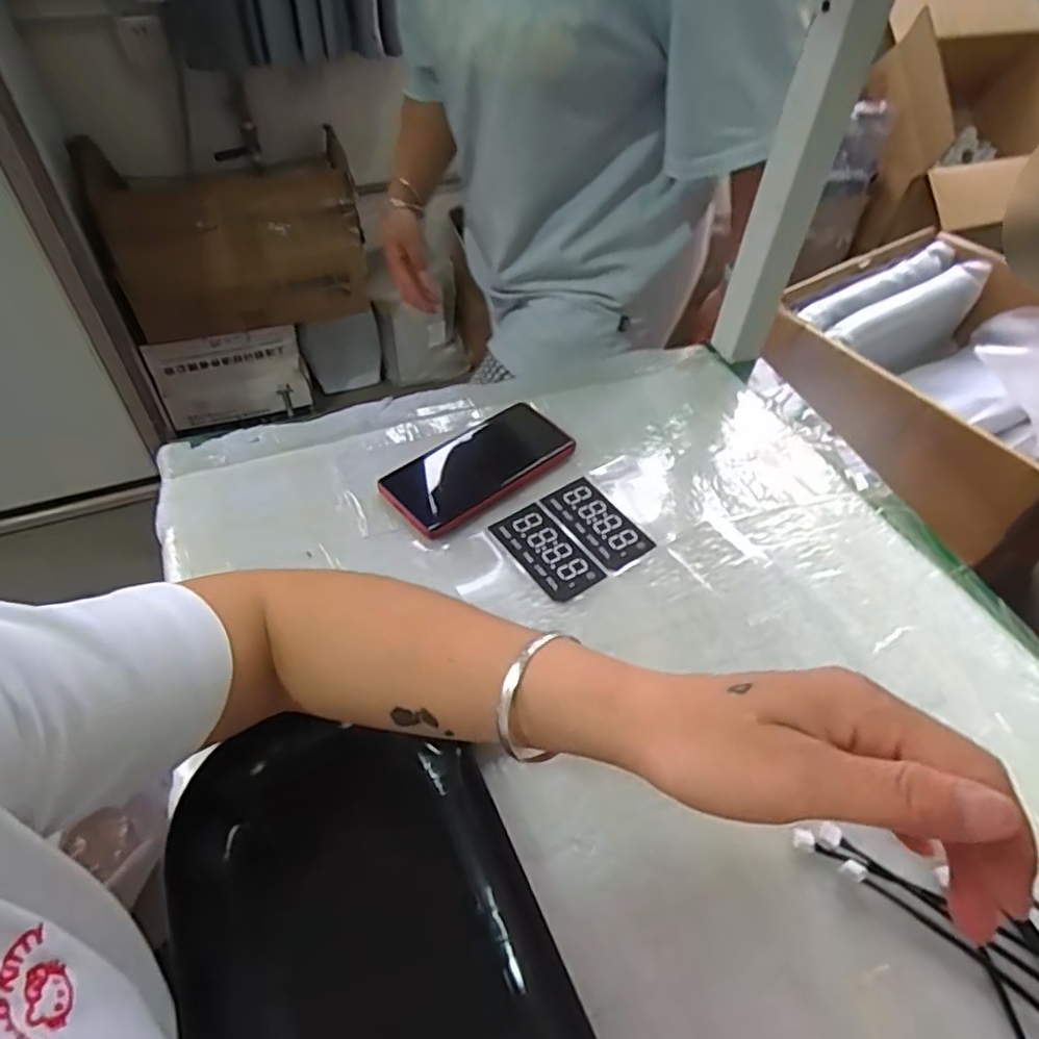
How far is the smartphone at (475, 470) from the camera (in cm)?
58.4
